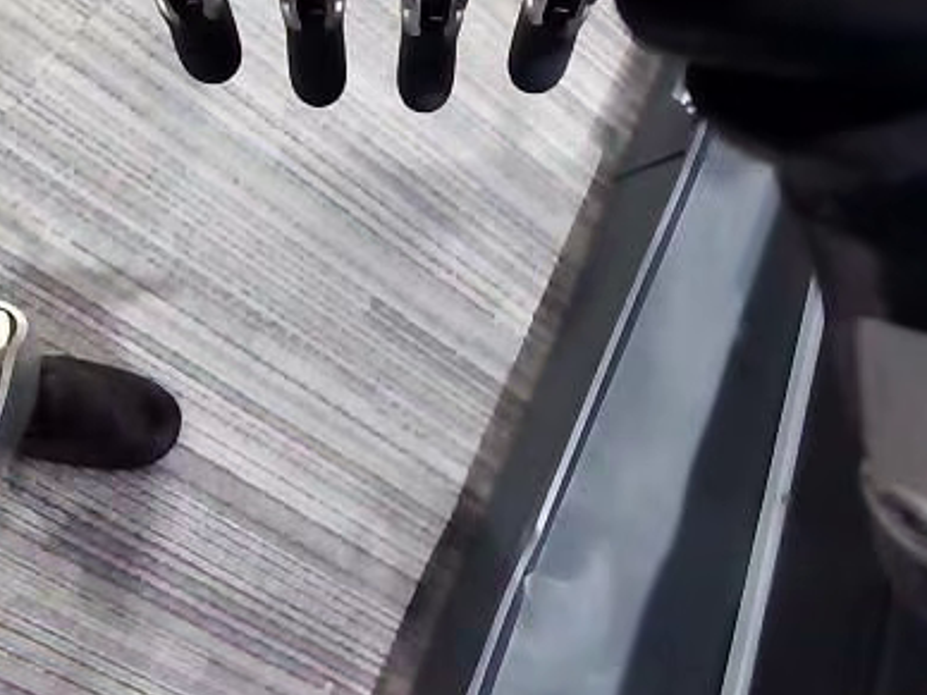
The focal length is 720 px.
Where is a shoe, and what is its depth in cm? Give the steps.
Location: (101, 414)
Endpoints: (93, 466), (113, 368)
Span in the image = √((113 − 93)² + (466 − 368)²) = 100 px
Actual span ≈ 6.2 cm
Depth = focal length × actual span ÷ span in the image = 720 × 6.2 ÷ 100 = 44.6 cm
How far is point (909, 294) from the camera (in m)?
0.073
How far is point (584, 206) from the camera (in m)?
0.712
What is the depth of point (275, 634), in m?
0.516
